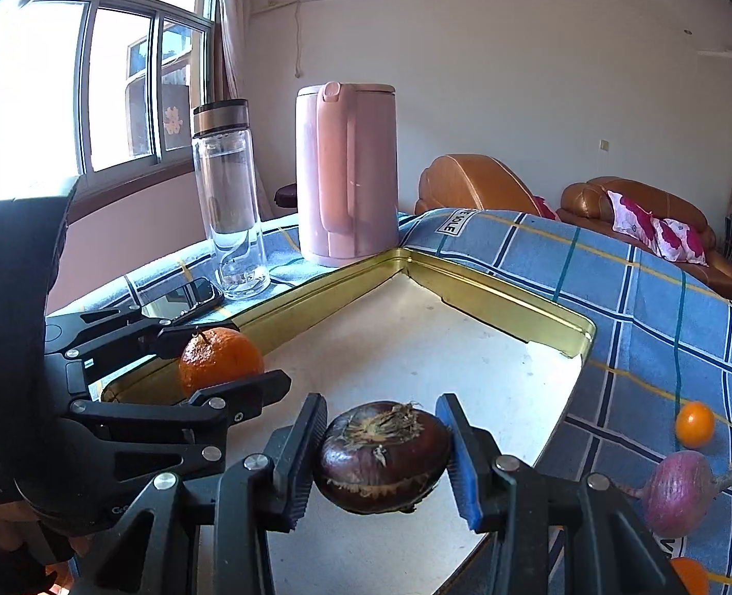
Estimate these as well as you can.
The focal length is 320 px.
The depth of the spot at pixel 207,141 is 259 millimetres.
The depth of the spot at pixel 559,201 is 2197 millimetres.
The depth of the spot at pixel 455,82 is 1880 millimetres.
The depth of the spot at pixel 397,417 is 90 millimetres.
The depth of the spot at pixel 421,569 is 98 millimetres.
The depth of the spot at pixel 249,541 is 45 millimetres.
